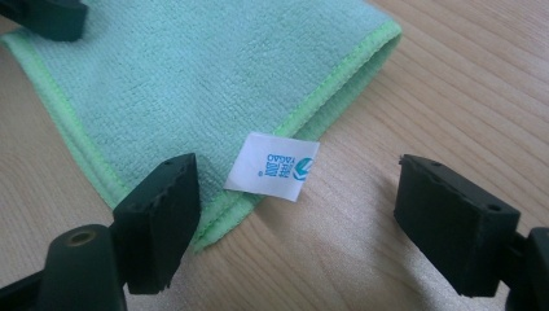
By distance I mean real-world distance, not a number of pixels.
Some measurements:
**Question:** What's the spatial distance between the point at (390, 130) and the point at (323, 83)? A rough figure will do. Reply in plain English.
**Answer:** The distance is about 38mm.

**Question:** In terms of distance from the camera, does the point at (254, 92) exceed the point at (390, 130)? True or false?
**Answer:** False

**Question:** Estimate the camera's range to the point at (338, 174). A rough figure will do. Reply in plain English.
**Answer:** Somewhere near 111mm.

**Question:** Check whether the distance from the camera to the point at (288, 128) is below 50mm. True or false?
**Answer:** False

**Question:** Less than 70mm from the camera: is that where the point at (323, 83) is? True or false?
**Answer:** False

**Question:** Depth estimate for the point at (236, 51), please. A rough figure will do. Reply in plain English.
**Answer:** Somewhere near 101mm.

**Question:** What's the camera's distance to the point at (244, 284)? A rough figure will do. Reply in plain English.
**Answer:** Depth: 98mm.

